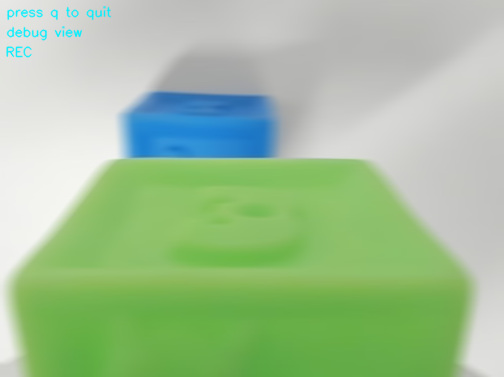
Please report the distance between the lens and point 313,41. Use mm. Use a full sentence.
Along the camera's viewing axis, point 313,41 is 232 mm out.
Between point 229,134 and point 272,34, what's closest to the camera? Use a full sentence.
Comparing point 229,134 with point 272,34, the nearer to the camera is point 229,134.
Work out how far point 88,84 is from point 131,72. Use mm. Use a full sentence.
The Euclidean distance from point 88,84 to point 131,72 measures 20 mm.
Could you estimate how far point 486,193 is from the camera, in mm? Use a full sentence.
By my estimate, point 486,193 is 253 mm from the camera.
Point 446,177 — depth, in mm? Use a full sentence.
The estimated depth of point 446,177 from the camera is 251 mm.
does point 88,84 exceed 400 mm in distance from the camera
Nope
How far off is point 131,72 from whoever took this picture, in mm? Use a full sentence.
Point 131,72 lies at roughly 238 mm from the camera.
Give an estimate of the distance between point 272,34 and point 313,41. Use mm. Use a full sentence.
A string stretched from point 272,34 to point 313,41 would measure 18 mm.
